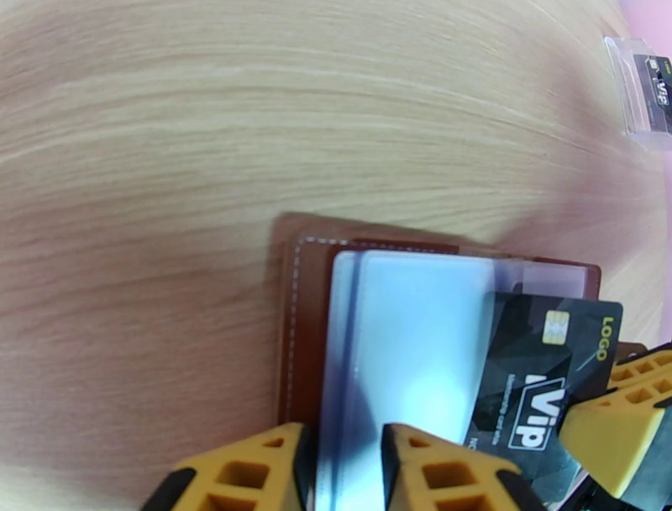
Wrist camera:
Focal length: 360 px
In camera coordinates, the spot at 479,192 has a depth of 119 millimetres.
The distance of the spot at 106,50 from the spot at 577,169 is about 217 millimetres.
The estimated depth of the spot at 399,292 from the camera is 94 millimetres.
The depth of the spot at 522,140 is 131 millimetres.
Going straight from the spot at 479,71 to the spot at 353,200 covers 82 millimetres.
